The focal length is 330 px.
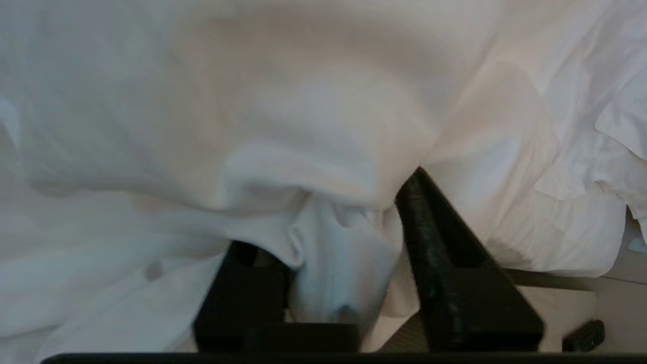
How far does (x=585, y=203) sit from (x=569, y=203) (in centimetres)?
4.4

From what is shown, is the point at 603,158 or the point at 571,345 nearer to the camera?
the point at 603,158

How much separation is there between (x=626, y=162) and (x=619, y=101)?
0.082m

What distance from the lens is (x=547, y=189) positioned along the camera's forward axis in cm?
40.4

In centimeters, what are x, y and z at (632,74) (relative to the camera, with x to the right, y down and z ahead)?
(38.9, -13.8, 40.5)

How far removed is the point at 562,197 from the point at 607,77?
6.60 inches

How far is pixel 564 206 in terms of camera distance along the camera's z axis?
43.1 centimetres

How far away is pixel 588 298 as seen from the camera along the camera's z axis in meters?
0.688

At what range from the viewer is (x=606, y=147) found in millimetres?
410

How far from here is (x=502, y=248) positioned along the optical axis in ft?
1.331

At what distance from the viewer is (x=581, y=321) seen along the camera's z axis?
66.0 centimetres

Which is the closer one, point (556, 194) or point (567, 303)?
point (556, 194)

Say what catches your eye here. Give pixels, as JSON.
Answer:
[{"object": "duvet", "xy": [333, 263]}]

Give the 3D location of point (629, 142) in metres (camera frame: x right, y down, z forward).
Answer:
(0.384, -0.051, 0.403)

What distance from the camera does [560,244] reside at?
18.19 inches

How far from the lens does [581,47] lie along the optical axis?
0.432 meters

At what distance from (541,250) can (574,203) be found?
0.079 metres
